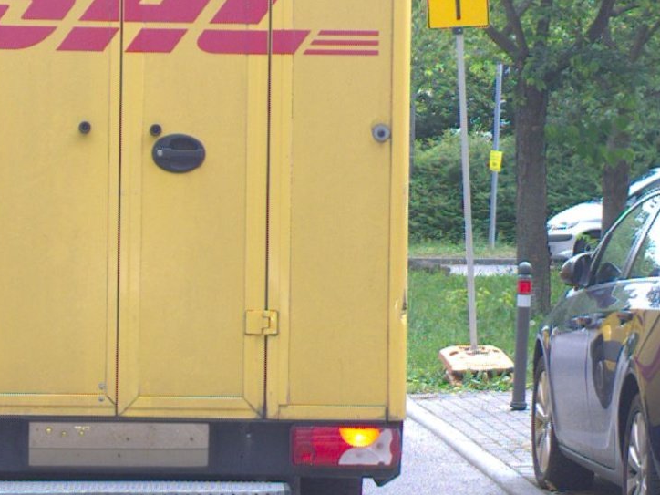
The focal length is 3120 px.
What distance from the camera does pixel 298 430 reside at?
11.0m

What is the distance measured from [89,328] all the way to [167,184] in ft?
1.86

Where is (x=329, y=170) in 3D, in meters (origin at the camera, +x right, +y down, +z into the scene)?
(0.00, -0.27, 10.95)

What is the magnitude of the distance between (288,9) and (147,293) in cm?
110

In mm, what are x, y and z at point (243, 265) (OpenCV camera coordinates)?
(-302, 65, 10938)

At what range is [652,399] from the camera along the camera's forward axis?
12.1 m

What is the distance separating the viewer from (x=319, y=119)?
1092 centimetres

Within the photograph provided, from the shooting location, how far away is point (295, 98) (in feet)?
35.6

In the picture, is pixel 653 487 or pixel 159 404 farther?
pixel 653 487

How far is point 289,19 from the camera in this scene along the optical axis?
10913mm

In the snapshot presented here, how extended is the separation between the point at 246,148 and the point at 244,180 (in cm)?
11

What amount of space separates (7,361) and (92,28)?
1.19m

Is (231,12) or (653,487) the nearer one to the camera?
(231,12)

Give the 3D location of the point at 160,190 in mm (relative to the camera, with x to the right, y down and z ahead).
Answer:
(-592, -198, 10908)

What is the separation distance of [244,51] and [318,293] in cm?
88

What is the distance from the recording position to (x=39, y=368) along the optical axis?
10946mm

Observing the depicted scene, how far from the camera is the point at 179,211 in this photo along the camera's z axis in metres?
10.9

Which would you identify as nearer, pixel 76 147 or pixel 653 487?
pixel 76 147

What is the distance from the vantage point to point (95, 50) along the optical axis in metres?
10.9

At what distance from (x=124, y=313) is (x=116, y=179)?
47 centimetres

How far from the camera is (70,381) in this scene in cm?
1092
